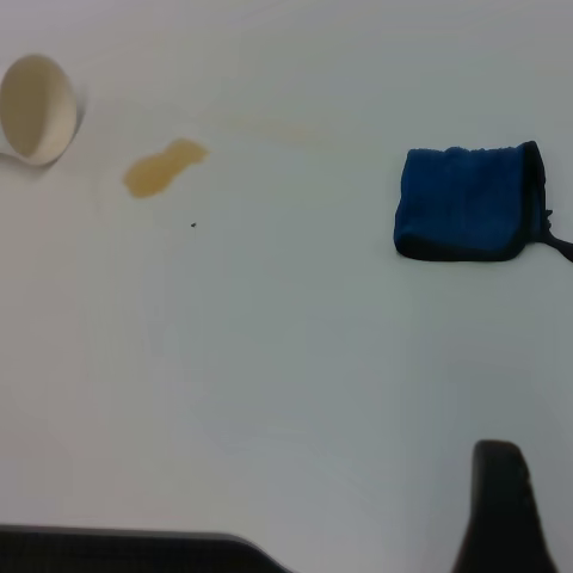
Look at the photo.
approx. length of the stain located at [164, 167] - 2.9 inches
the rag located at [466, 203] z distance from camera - 23.1 inches
